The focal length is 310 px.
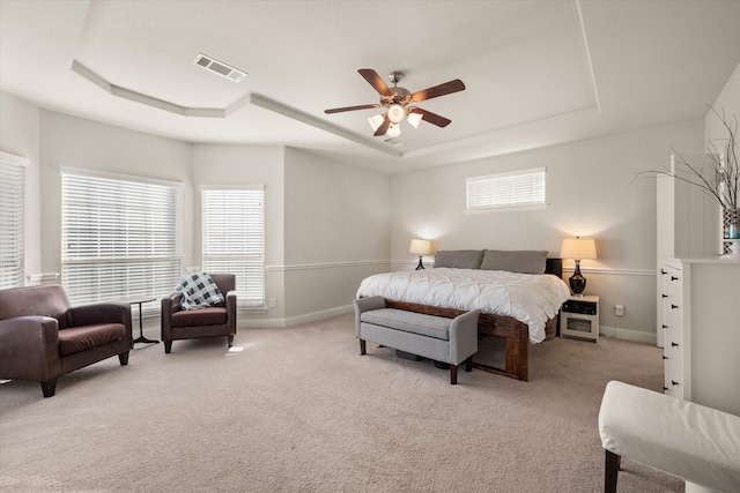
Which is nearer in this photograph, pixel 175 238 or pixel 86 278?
pixel 86 278

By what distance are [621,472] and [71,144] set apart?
5.81 metres

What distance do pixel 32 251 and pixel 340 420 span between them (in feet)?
12.5

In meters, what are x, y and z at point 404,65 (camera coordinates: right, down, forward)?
(0.30, -1.57, 2.70)

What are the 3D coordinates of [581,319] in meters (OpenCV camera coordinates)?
(2.75, 0.95, 4.07)

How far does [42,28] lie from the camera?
215 centimetres

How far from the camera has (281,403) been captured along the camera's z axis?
2475 mm

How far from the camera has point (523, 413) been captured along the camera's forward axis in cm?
230

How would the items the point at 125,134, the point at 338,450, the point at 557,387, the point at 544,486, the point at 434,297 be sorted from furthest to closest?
the point at 125,134 > the point at 434,297 > the point at 557,387 > the point at 338,450 > the point at 544,486

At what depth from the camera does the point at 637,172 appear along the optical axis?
4062mm

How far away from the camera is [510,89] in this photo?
3.15 meters

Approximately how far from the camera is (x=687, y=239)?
2781 millimetres

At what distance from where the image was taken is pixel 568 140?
4469 millimetres

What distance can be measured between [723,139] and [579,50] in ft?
6.06

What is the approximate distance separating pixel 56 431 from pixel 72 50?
2794 millimetres

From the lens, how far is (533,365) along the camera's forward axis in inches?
127

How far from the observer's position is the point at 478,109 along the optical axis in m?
3.62

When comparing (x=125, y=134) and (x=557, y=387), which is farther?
(x=125, y=134)

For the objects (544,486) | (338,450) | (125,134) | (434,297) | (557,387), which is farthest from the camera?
(125,134)

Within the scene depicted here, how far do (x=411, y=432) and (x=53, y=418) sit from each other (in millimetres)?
2563

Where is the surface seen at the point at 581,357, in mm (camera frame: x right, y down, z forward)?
(2324, 1223, 3441)

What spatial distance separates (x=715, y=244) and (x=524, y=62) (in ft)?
7.50
